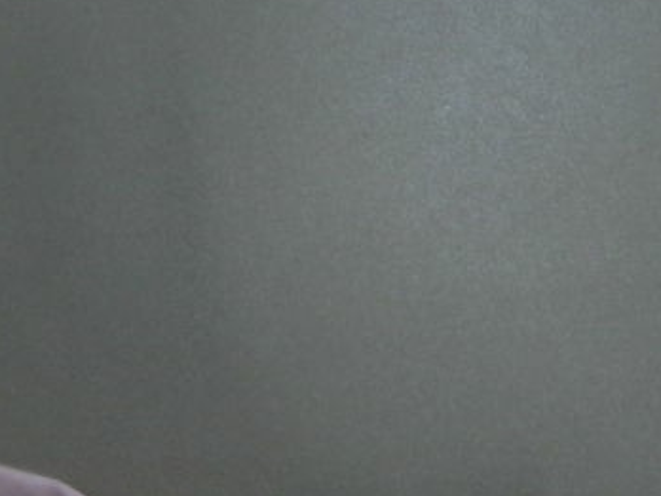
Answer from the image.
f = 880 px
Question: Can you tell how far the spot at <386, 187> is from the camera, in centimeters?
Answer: approximately 22.6 cm

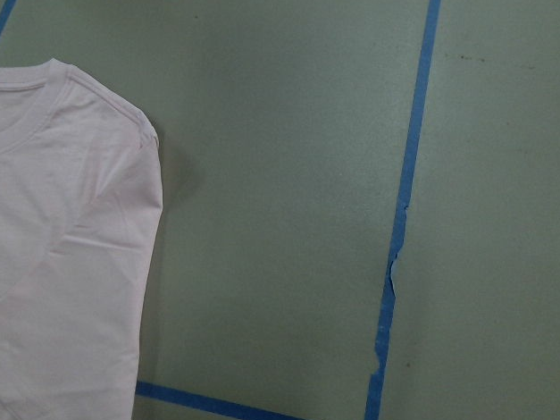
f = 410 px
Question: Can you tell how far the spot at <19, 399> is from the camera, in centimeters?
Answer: approximately 30.9 cm

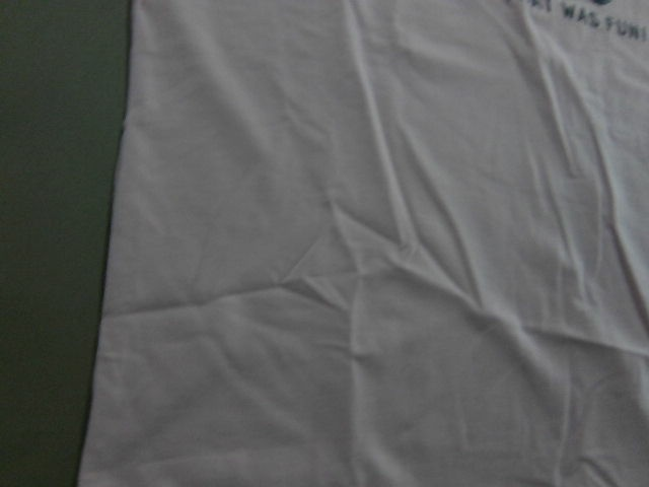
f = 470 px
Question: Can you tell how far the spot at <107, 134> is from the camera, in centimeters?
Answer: approximately 19.8 cm

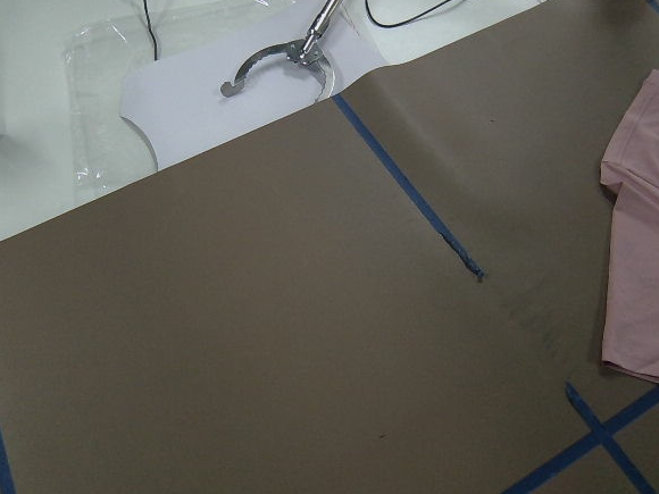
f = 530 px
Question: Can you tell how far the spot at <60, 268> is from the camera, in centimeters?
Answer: approximately 47.3 cm

